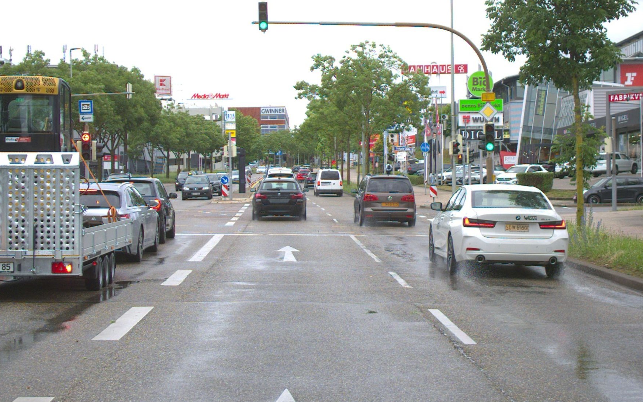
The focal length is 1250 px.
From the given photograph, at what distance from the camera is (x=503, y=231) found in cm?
1868

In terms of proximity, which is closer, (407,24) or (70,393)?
(70,393)

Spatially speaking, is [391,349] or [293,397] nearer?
[293,397]

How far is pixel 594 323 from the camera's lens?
13.4 metres

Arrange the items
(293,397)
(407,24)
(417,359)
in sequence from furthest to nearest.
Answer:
(407,24)
(417,359)
(293,397)

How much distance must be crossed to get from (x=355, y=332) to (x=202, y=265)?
379 inches

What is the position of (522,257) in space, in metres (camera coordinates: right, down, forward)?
(2.97, 0.83, 18.59)

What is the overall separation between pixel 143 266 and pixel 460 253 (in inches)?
215

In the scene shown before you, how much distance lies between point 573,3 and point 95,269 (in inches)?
511

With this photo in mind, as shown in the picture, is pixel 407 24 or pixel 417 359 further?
pixel 407 24

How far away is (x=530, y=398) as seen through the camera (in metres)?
8.86

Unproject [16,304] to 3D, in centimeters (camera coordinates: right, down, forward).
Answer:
(-363, 122, 1488)

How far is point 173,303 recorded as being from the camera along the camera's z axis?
49.4 feet

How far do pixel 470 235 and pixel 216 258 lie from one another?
631 cm

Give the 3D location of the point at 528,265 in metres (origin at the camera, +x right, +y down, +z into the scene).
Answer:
(3.09, 0.96, 18.70)

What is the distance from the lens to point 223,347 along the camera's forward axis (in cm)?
1115

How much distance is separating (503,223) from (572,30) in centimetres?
871

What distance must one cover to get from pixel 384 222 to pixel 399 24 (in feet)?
19.8

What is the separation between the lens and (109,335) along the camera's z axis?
12.0 m

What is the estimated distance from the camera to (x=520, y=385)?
9.38 m

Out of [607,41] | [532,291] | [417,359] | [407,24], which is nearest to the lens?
[417,359]

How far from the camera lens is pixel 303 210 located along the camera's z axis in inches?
1634

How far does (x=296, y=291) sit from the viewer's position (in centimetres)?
1688
